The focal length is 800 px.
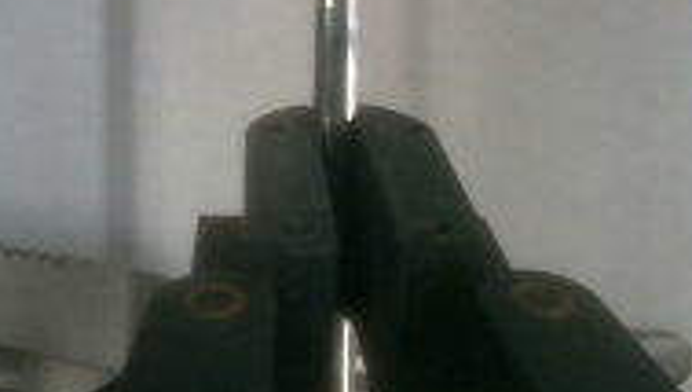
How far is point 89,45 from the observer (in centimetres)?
16.2

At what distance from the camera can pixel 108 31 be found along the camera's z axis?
0.534 ft

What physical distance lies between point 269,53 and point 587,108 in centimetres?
8.0

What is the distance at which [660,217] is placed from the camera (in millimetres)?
207

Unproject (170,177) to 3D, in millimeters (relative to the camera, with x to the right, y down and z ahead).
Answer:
(-38, -4, 169)

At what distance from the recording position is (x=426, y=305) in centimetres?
7.2

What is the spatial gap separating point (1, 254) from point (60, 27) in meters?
0.05

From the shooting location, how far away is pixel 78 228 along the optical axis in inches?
6.44

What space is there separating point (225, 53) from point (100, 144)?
3.3 cm

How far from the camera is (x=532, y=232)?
7.73 inches

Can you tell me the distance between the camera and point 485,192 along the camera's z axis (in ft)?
0.63

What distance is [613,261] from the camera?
203mm

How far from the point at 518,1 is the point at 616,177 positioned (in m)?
0.05

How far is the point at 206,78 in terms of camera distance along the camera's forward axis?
6.69 inches

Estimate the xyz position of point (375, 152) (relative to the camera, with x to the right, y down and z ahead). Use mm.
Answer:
(3, -5, 87)

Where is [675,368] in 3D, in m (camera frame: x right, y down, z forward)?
(0.079, 0.041, 0.207)

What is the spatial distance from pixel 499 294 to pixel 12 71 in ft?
0.41
